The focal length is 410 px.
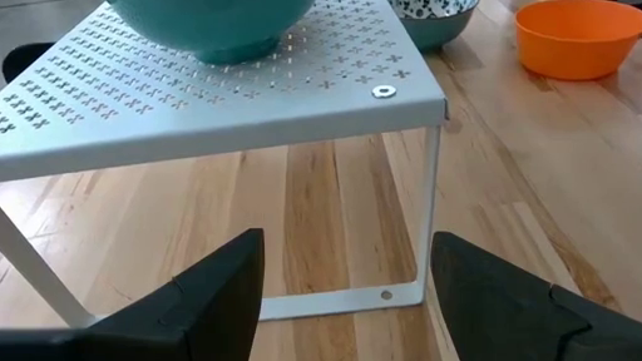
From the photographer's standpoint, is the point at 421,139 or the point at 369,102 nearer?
the point at 369,102

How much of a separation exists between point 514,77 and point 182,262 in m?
0.38

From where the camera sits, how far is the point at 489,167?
12.76 inches

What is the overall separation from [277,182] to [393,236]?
11.2 centimetres

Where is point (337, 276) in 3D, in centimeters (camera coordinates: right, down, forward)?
(1.1, 6.2, 26.3)

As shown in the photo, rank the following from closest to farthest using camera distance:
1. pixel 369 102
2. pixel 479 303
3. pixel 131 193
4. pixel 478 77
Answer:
pixel 479 303
pixel 369 102
pixel 131 193
pixel 478 77

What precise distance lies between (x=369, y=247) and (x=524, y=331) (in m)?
0.21

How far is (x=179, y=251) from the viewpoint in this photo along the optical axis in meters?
0.30

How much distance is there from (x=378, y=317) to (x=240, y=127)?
14.5 centimetres

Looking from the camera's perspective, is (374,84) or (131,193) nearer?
(374,84)

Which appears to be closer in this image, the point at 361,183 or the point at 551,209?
the point at 551,209

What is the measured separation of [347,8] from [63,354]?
0.24m

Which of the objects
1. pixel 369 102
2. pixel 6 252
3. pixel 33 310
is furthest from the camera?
pixel 33 310

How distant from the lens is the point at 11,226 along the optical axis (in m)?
0.19

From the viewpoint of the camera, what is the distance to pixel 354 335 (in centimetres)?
23.1

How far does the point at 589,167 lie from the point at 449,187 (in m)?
0.11

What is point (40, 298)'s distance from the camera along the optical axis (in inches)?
10.90

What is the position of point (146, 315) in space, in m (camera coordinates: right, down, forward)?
(-0.026, 0.020, 0.060)

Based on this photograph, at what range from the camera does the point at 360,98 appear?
159 millimetres

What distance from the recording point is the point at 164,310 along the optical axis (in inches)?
2.45

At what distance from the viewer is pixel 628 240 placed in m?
0.26

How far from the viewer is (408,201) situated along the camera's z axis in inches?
12.10

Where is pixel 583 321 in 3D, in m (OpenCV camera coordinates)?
(0.041, 0.022, 0.062)
